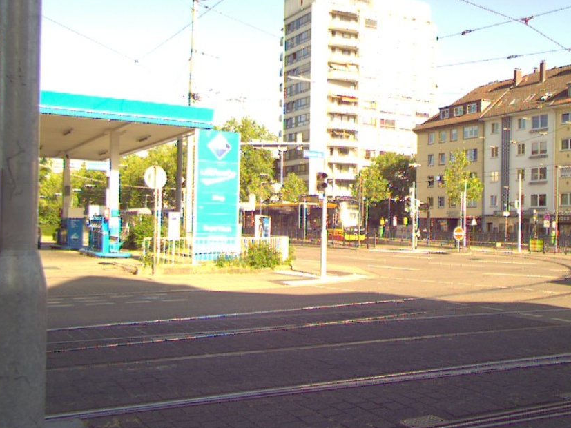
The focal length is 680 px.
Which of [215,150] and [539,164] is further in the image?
[539,164]

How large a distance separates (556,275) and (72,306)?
12.4 m

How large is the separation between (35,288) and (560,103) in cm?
6751

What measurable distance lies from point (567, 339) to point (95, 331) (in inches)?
220

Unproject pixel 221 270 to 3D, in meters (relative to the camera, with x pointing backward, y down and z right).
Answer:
(-18.36, 1.47, -1.72)

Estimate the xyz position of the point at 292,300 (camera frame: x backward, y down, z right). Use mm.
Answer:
(-11567, 1424, 119)

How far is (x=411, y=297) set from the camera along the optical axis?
1219cm

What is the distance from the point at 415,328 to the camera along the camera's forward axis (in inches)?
337

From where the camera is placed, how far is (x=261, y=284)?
1561 cm

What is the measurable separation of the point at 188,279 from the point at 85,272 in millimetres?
2666

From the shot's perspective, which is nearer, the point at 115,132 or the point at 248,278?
the point at 248,278

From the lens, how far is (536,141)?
7373 cm

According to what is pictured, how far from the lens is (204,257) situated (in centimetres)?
1881

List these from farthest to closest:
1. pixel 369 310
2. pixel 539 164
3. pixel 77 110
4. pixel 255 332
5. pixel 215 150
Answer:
pixel 539 164 → pixel 77 110 → pixel 215 150 → pixel 369 310 → pixel 255 332

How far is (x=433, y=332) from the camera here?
26.9 ft

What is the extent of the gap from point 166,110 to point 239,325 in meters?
15.9

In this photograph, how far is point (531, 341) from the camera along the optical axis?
7.78 m

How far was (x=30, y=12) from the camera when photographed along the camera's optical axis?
1.73 metres

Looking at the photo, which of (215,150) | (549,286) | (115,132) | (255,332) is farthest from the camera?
(115,132)

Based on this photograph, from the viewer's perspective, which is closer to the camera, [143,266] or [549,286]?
[549,286]

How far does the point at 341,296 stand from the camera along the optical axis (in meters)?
12.2

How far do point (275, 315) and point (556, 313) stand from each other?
4.29 metres

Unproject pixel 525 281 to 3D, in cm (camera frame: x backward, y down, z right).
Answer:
(-1567, 153, 561)
